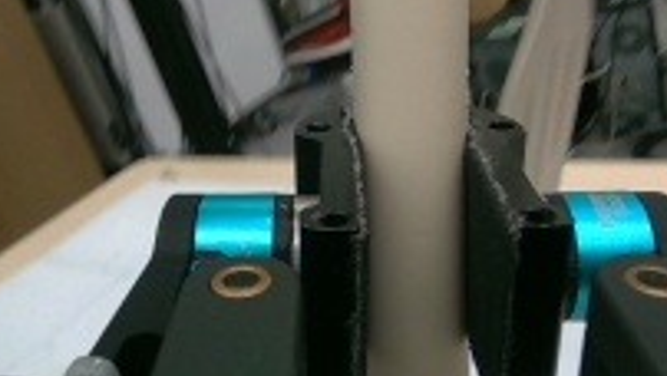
range to the handle at (407, 77) = 87 millimetres
greater camera distance (the spot at (249, 97), the spot at (556, 295)) = the spot at (249, 97)
lens-to-spot at (487, 301) distance = 87 millimetres
depth to the spot at (447, 192) = 91 millimetres
